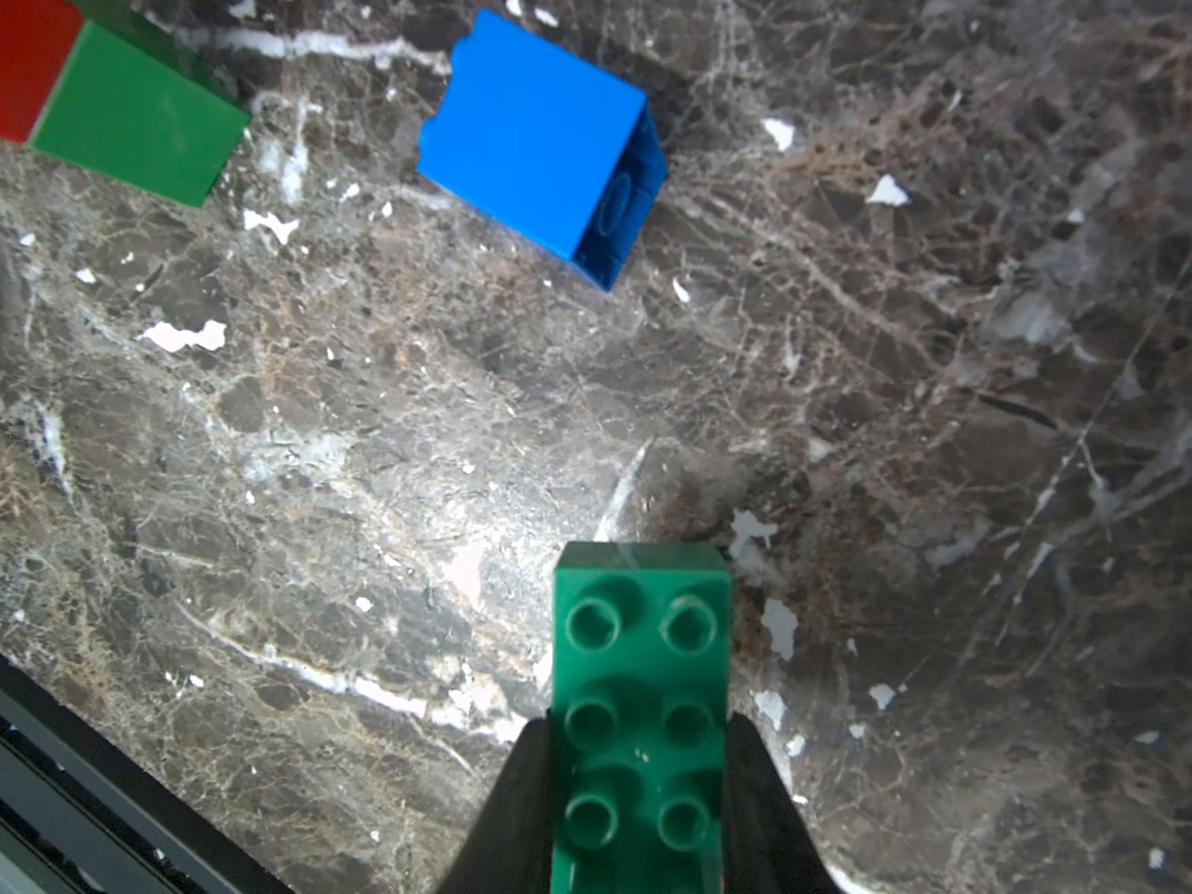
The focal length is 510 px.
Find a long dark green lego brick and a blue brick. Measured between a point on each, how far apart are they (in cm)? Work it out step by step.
Long dark green lego brick: at (644, 599), depth: about 9.1 cm
Blue brick: at (538, 142), depth: about 9.9 cm
Gap across the image: about 8.4 cm
Depth gap = 9.9 - 9.1 = 0.8 cm
Total distance = sqrt(gap across the image^2 + depth gap^2) = sqrt(8.4^2 + 0.8^2) = 8.4 cm
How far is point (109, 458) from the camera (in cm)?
16.9
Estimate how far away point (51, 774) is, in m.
0.188
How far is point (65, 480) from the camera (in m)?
0.173
